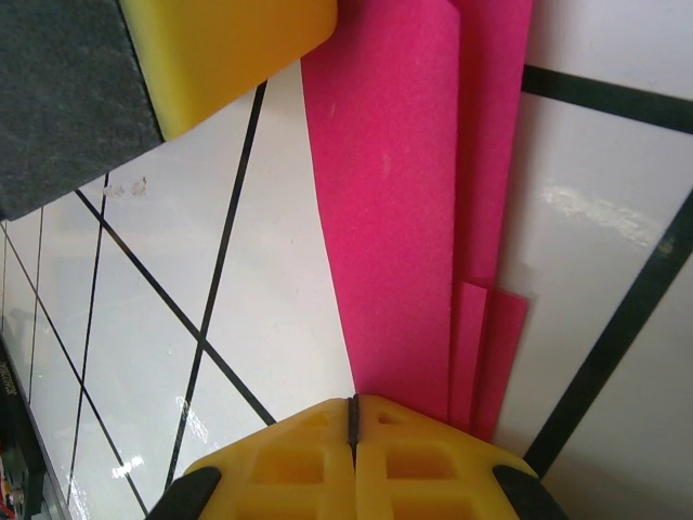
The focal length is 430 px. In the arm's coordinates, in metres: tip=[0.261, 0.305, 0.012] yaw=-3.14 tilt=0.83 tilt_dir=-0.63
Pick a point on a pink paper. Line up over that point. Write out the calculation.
Pink paper: at (381, 80)
Going straight down, the gripper lands at: (369, 416)
Error right in the picture: about 0.011 m
Error up in the picture: about 0.069 m
Picture right, in the arm's axes = (cos(yaw), sin(yaw)) = (cos(-3.14), sin(-3.14)) = (-1.000, -0.002)
Picture up, in the arm's axes = (-sin(yaw), cos(yaw)) = (0.002, -1.000)
Move = error right * picture right + error up * picture up = 0.011 * (-1.000, -0.002) + 0.069 * (0.002, -1.000) = (-0.011, -0.069) m
Goal = tip + move = (0.261, 0.305) + (-0.011, -0.069) = (0.250, 0.236) m
Length of the move = sqrt((-0.011)^2 + (-0.069)^2) = 0.070 m
Lined up before moving (within 0.02 m)? 0.070 >= 0.02, so no
